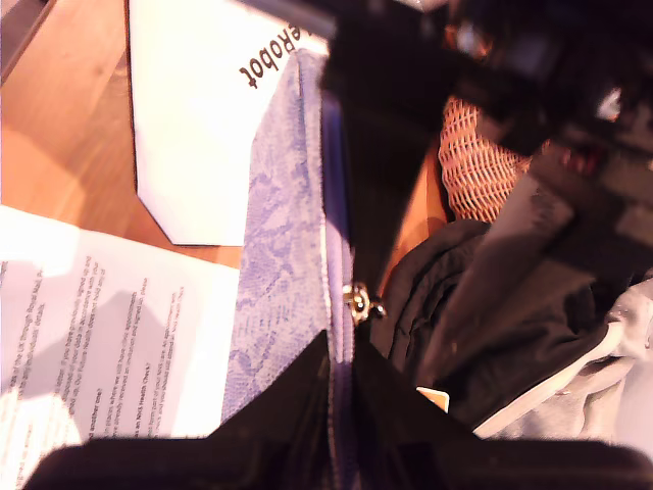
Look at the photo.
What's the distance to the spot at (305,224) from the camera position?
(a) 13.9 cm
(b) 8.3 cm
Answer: (a)
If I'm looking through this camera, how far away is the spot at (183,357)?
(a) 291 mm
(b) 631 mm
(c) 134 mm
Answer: (a)
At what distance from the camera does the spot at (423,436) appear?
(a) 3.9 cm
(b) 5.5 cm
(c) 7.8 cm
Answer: (c)
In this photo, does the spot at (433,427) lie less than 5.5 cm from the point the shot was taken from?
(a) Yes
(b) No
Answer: (b)
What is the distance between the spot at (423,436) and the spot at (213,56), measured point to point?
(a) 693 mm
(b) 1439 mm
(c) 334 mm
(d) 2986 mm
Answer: (c)
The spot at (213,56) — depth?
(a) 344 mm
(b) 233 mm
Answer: (a)
